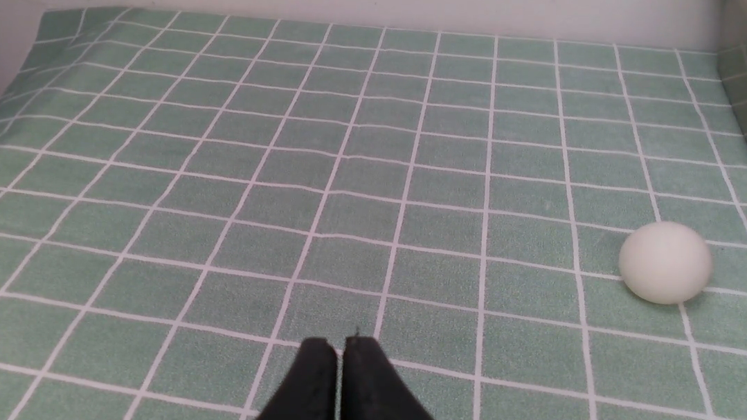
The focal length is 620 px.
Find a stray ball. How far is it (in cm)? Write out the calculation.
Position in the image: (666, 262)
Edges: (665, 221), (665, 304)
Span in pixels = 304 - 221 = 83 px
Physical span ≈ 3.8 cm
Depth = focal length × physical span / span in pixels = 620 × 3.8 / 83 = 28.4 cm
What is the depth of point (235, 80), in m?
0.451
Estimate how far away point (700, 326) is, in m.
0.286
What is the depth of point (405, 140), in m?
0.395
